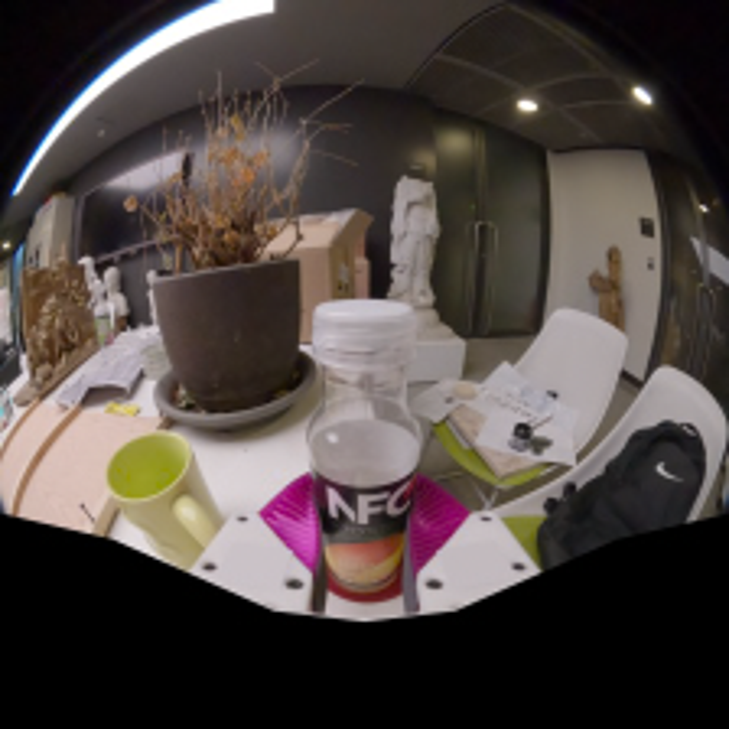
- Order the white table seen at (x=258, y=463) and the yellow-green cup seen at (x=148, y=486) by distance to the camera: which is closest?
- the yellow-green cup
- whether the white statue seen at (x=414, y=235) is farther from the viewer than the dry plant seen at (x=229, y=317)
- yes
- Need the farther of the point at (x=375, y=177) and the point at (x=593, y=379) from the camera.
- the point at (x=375, y=177)
